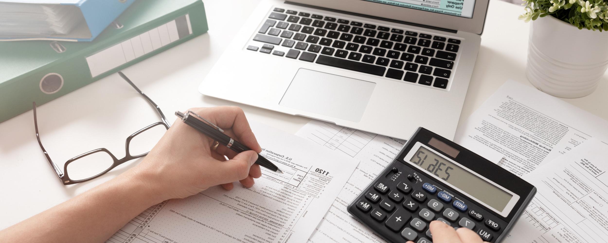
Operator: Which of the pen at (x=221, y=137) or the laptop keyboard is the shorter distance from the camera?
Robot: The pen.
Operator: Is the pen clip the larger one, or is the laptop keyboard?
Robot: The laptop keyboard.
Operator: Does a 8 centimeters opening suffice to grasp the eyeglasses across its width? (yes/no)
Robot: No.
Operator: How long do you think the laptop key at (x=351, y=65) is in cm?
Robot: About 8.6 centimeters.
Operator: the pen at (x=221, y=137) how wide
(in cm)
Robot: About 1.0 centimeters.
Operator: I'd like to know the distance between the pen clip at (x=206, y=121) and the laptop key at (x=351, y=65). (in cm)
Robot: About 22.2 centimeters.
